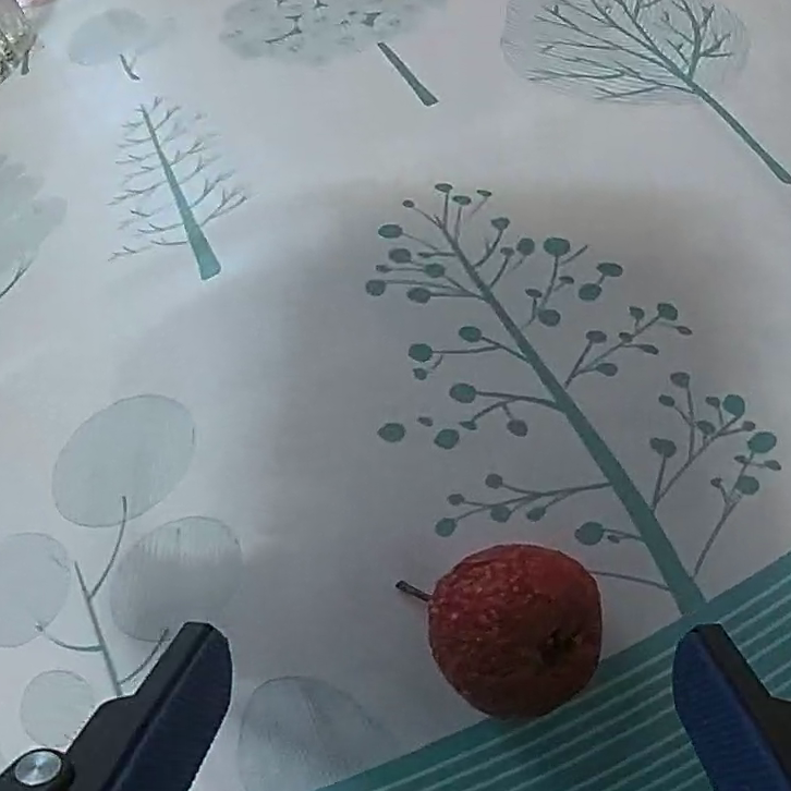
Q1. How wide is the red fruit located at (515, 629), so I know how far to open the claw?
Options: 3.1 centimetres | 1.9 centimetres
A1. 3.1 centimetres

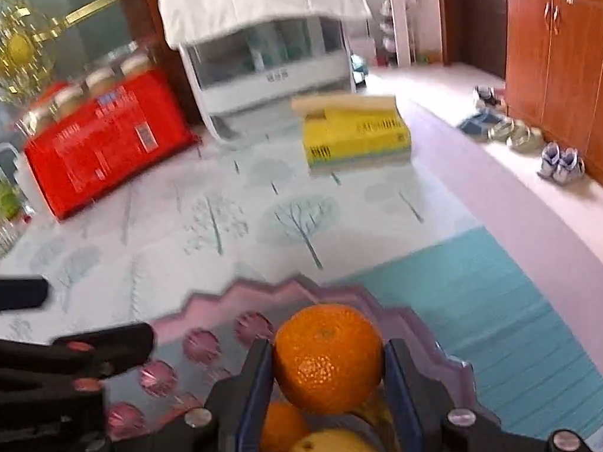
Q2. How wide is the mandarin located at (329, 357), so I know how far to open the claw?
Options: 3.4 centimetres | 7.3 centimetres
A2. 3.4 centimetres

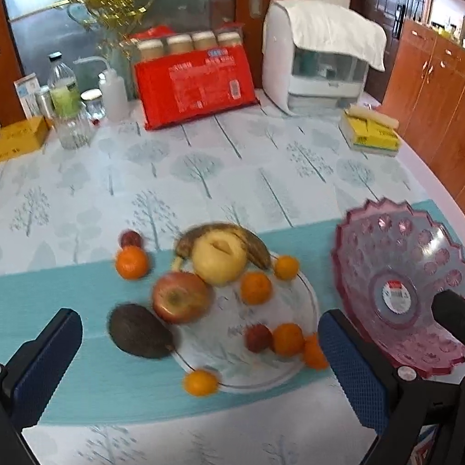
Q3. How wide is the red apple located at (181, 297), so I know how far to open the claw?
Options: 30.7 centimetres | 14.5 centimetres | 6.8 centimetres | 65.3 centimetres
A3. 6.8 centimetres

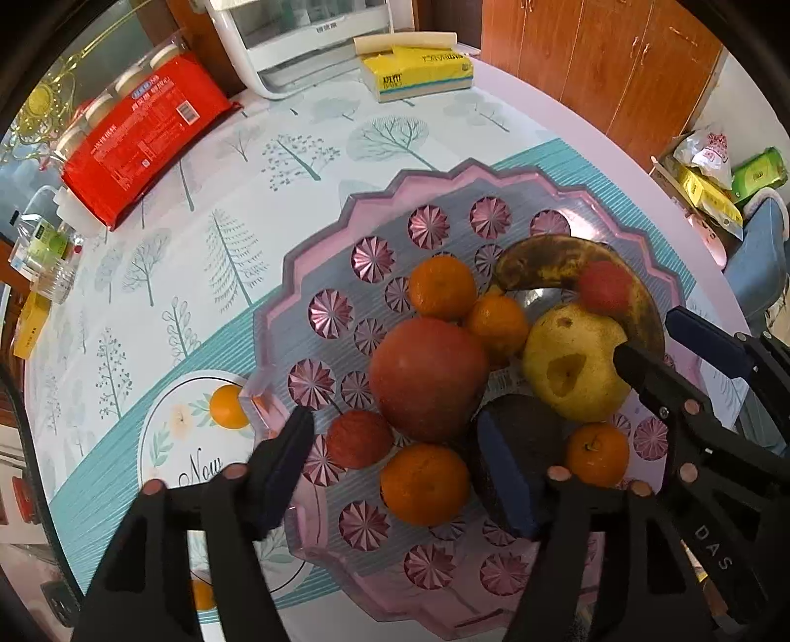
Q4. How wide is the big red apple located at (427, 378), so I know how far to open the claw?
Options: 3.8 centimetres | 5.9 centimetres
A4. 5.9 centimetres

